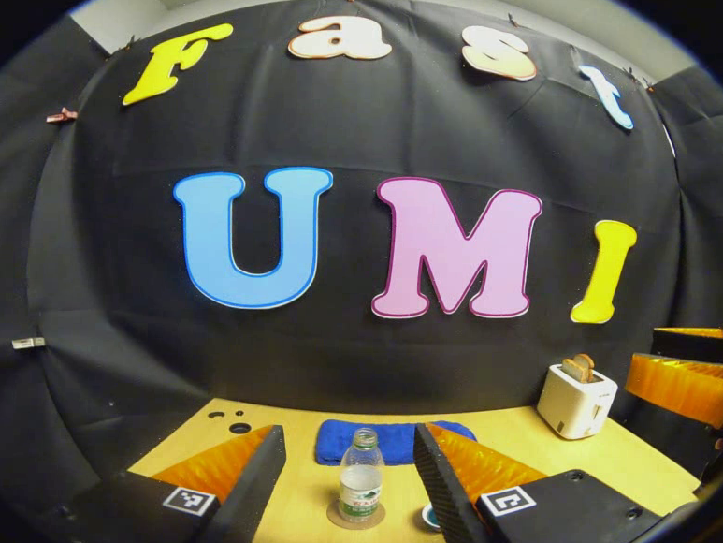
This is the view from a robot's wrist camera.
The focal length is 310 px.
> Next: point (175, 163) or point (201, 482), which is closer to the camera?
Point (201, 482).
> Next: point (447, 83) or point (455, 411), which is closer to the camera?
Point (447, 83).
> Next: point (106, 255) or point (516, 465), which is closer to the camera?
Point (516, 465).
> Tell me how far it is between point (447, 83) and point (106, 255). Report lengths in inches.
36.5 inches.
> How far does point (455, 411) sit from point (550, 275) (inches)?
17.3 inches.
